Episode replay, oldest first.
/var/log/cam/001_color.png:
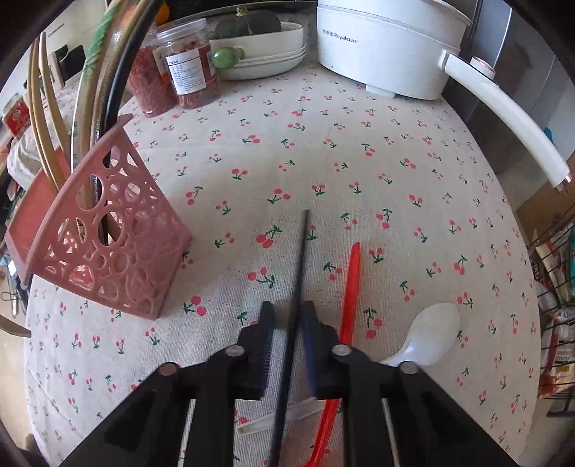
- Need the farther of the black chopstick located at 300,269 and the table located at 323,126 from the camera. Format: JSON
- {"value": "table"}
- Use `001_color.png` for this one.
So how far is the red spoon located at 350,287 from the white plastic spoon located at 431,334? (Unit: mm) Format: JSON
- {"value_mm": 61}
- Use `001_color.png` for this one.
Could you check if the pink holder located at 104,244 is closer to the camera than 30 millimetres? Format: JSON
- {"value": false}
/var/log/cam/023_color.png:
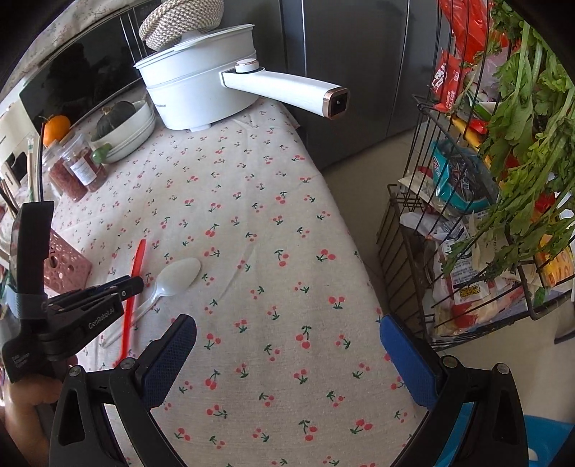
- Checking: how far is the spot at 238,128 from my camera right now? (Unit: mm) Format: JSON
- {"value_mm": 333}
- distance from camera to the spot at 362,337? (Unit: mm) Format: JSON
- {"value_mm": 166}
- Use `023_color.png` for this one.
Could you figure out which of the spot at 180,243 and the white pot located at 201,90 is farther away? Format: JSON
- {"value": "white pot located at 201,90"}
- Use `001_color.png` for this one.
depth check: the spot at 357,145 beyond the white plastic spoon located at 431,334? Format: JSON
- {"value": true}
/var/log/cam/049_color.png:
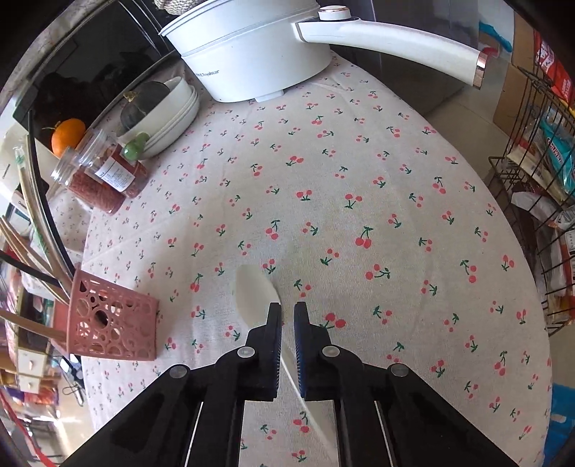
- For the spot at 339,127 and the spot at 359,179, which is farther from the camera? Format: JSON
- {"value": "spot at 339,127"}
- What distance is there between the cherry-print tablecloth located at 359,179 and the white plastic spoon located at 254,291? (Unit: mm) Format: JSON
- {"value_mm": 129}
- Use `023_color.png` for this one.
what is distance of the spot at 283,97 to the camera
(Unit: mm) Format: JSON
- {"value_mm": 218}
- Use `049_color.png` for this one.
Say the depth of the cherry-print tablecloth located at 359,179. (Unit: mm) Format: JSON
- {"value_mm": 177}
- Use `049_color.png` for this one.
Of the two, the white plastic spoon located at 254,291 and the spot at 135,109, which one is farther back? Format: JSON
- {"value": "spot at 135,109"}
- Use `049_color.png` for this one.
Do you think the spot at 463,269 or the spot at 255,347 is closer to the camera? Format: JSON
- {"value": "spot at 255,347"}
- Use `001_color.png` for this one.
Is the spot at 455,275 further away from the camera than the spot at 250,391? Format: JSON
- {"value": true}
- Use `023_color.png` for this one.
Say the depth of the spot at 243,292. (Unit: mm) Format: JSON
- {"value_mm": 196}
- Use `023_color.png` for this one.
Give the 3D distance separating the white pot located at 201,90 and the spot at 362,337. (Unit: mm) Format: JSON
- {"value_mm": 404}
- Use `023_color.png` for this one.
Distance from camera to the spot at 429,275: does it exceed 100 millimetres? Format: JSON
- {"value": true}
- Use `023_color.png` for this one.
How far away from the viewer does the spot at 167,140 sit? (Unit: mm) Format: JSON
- {"value_mm": 346}
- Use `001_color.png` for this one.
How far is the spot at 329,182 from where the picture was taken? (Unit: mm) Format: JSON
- {"value_mm": 166}
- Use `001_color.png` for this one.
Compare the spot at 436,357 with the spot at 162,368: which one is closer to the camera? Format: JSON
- {"value": "spot at 162,368"}
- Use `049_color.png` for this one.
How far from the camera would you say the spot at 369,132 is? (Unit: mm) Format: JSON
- {"value_mm": 193}
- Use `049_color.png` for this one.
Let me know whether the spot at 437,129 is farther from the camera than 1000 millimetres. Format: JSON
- {"value": false}
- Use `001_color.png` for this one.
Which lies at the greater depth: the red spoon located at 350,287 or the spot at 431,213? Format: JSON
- {"value": "spot at 431,213"}
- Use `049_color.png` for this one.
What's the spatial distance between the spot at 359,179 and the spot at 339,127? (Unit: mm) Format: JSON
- {"value_mm": 77}
